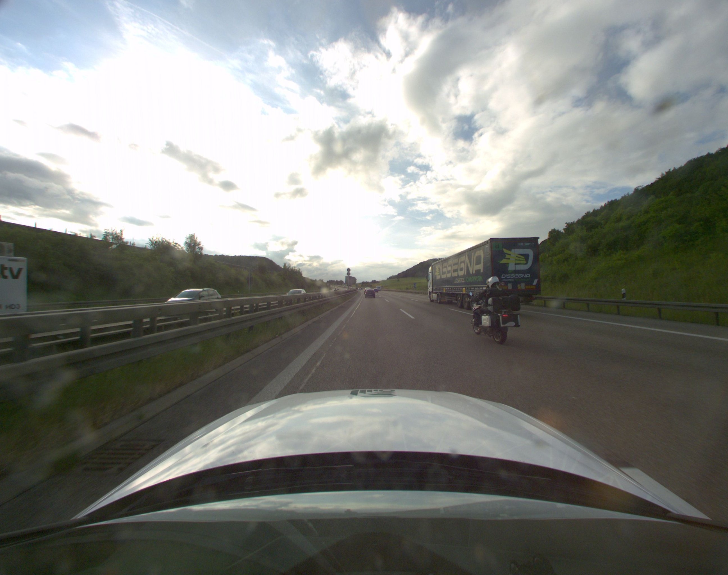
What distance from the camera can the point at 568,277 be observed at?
27.3m

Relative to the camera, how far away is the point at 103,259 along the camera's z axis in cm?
2984

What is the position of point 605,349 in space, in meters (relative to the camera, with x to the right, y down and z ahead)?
(5.59, 1.48, 6.43)

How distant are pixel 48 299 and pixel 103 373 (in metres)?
14.2

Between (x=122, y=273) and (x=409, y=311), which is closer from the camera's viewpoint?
(x=409, y=311)

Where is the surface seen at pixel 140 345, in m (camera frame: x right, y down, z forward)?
(-3.16, 0.81, 3.77)

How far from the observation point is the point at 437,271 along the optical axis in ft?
84.6

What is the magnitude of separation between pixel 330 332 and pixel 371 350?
3356mm

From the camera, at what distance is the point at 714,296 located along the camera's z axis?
44.8 ft

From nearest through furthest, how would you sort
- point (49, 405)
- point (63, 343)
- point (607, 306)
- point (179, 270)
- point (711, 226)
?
point (49, 405) < point (63, 343) < point (607, 306) < point (711, 226) < point (179, 270)

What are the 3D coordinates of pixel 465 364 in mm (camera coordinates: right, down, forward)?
(1916, 1536, 5394)

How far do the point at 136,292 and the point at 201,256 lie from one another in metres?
21.4

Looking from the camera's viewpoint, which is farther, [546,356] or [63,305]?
[63,305]

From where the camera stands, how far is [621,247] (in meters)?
27.1

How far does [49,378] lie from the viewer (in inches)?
108

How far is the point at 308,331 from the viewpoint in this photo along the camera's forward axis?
32.6ft

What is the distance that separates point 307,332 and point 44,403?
23.4ft

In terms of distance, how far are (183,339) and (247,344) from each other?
2121mm

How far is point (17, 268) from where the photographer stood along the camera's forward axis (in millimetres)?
11062

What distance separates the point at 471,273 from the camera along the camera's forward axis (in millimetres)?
17068

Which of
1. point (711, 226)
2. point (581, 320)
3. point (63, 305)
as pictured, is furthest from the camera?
point (711, 226)

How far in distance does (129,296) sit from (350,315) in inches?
1048

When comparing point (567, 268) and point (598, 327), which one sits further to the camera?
point (567, 268)
